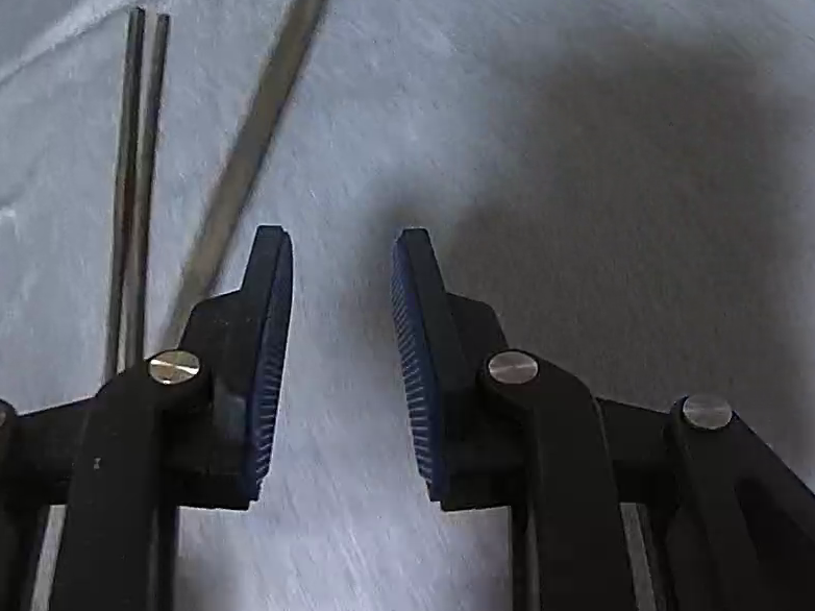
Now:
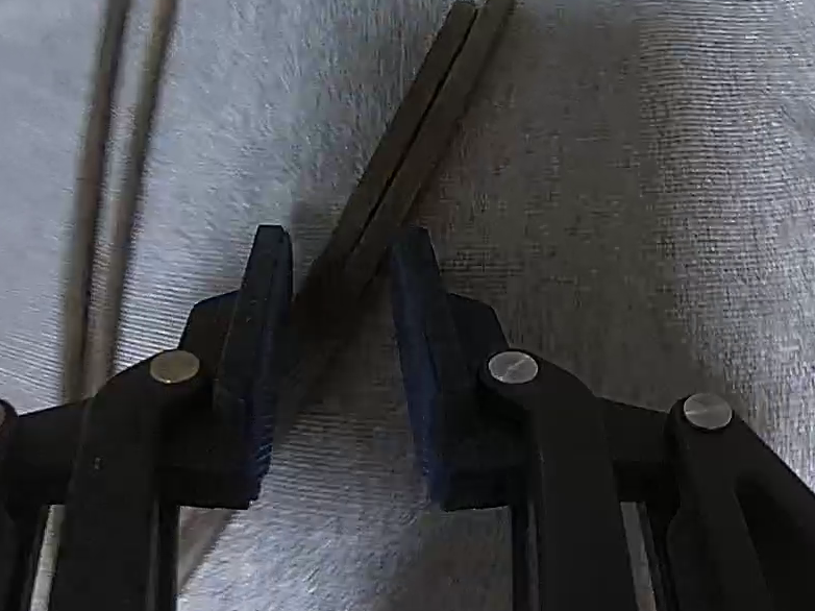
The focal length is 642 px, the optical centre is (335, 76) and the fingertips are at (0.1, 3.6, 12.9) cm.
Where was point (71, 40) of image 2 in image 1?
[110, 68]
